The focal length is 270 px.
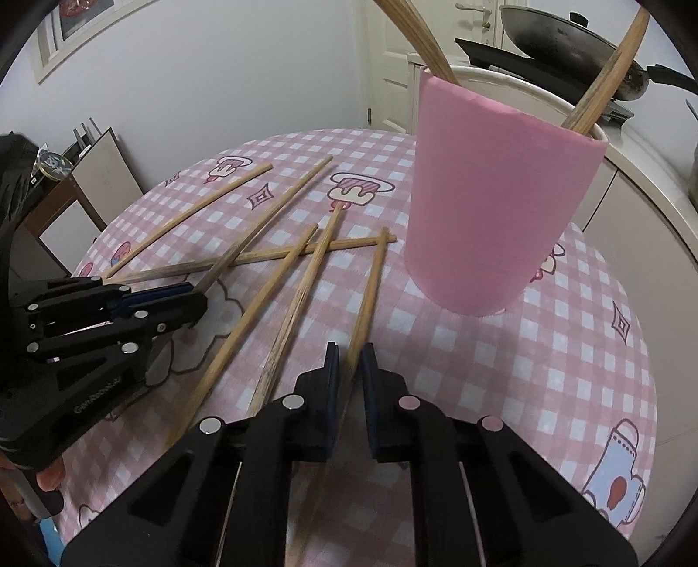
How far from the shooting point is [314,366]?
0.421 feet

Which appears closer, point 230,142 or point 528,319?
point 528,319

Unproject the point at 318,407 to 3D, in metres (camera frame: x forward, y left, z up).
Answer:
(0.079, 0.009, -0.039)

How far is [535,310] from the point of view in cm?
13.4

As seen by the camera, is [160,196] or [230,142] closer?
[160,196]

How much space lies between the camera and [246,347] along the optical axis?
0.446 ft

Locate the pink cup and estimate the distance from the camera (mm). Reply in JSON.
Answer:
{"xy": [497, 209], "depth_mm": 80}

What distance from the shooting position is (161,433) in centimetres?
10.7

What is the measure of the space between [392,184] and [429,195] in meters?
0.110

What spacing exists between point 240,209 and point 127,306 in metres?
0.126

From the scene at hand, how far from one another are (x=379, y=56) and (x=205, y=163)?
1.309m

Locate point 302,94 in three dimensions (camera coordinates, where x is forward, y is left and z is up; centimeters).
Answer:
(121.2, 25.3, 105.0)

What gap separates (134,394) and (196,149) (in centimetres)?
149.1

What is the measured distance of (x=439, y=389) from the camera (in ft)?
0.384

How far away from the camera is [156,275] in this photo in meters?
0.170

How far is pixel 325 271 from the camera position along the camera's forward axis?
0.527 ft

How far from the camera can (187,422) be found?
4.29 inches

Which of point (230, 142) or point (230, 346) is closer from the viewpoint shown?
point (230, 346)
